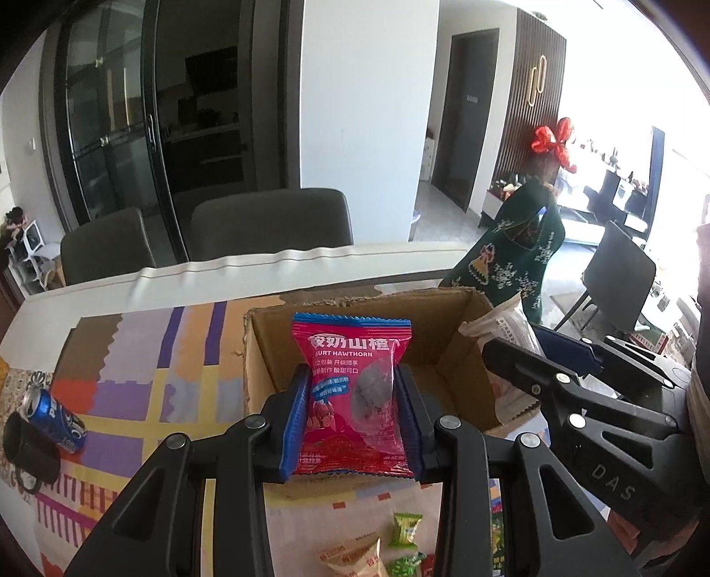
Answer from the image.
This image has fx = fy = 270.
What's the as-the-crow-flies distance from point (433,118) to point (540,177)? I need it in centimeters. No need to be exact. Just the number.
163

What's the as-the-crow-flies distance from point (212,460) to point (202,404)? I need it in centimeters. No need to be exact. Just the number.
30

What's the as-the-crow-flies distance from point (550,349) to point (530,367)? I need it in centimeters. No need to be exact. Just the number.
4

From the camera, how far is point (202,404)? I need it in centimeters. No need to be exact. Just the number.
30

point (530,367) or point (212,460) nearer to camera
point (212,460)

point (540,177) vs point (433,118), which is further away
point (433,118)

